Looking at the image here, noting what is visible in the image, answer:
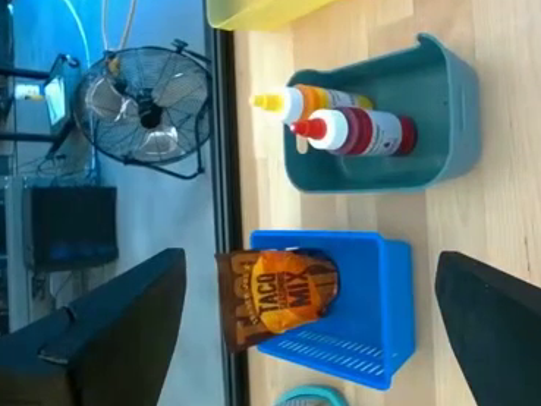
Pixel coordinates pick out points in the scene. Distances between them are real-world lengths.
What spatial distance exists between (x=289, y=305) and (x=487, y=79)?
0.779 feet

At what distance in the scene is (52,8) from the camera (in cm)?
358.7

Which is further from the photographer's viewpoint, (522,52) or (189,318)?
(189,318)

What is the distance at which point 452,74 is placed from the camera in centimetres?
29.6

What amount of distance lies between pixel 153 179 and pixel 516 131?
2.36 meters

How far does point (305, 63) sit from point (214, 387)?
1.95m

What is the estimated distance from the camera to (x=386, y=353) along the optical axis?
13.42 inches

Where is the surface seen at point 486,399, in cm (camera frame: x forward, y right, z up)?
(8.8, 4.0, -3.6)

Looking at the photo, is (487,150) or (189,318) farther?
(189,318)

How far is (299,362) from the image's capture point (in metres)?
0.41

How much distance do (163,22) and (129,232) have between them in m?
1.20

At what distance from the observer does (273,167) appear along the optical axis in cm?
51.4

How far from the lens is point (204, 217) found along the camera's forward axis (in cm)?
216.9

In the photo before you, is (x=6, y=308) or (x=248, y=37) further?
(x=6, y=308)

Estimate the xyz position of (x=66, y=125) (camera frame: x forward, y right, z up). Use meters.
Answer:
(3.205, -1.396, 0.533)

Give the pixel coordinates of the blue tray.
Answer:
[370, 285]

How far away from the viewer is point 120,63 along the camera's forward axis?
173.4 centimetres

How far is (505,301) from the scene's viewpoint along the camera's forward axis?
8.1 cm
